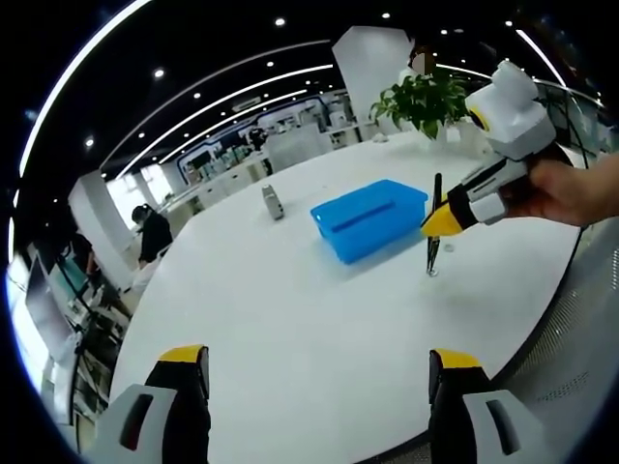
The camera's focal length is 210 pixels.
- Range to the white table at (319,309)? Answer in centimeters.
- 24.6 cm
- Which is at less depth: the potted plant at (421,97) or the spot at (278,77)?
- the potted plant at (421,97)
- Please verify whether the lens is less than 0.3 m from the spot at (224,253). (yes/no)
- no
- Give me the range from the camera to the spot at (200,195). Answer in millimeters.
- 2289 mm
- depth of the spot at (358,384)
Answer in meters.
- 0.159 m
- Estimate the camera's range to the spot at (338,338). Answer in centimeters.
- 20.6 cm
